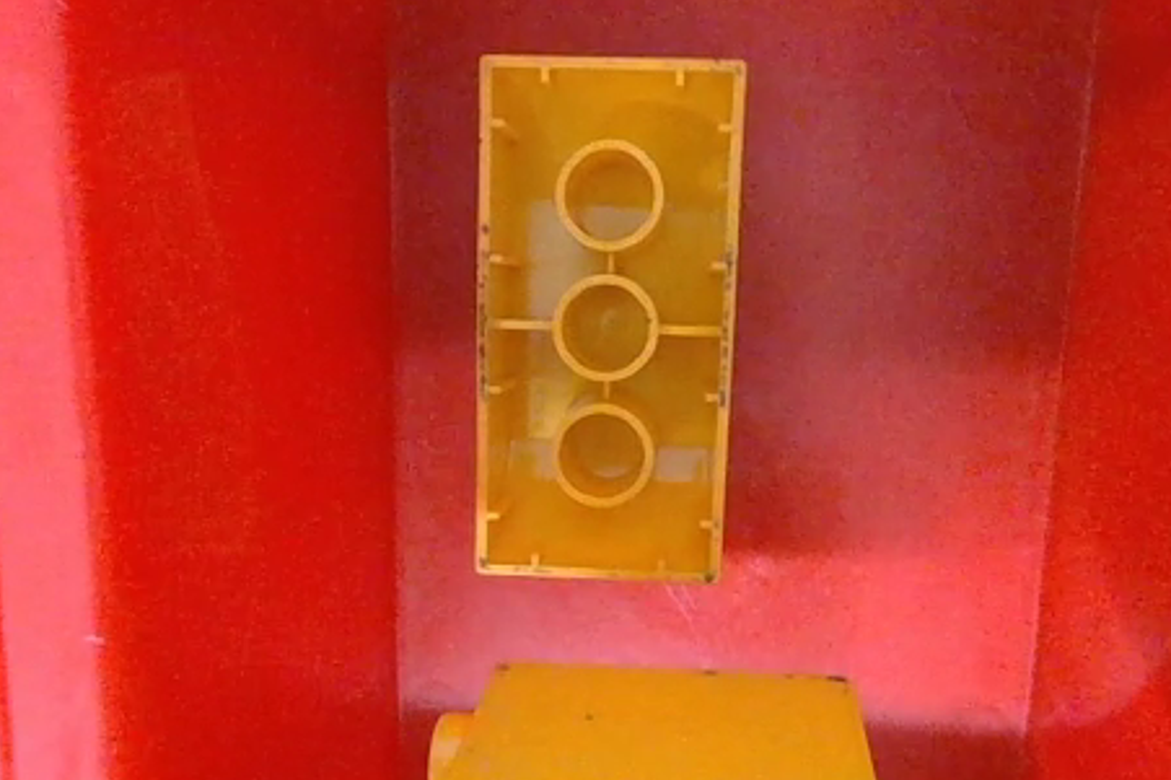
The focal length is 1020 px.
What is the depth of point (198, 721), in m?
0.093
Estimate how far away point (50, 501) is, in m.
0.076
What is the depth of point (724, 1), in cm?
13.7
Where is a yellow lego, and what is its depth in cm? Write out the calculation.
Location: (610, 156)
Endpoints: (598, 573), (614, 61)
Span in the image = sqrt((614 - 598)^2 + (573 - 61)^2) = 512 px
Physical span ≈ 6.3 cm
Distance from the camera = focal length * physical span / span in the image = 1020 * 6.3 / 512 = 12.6 cm
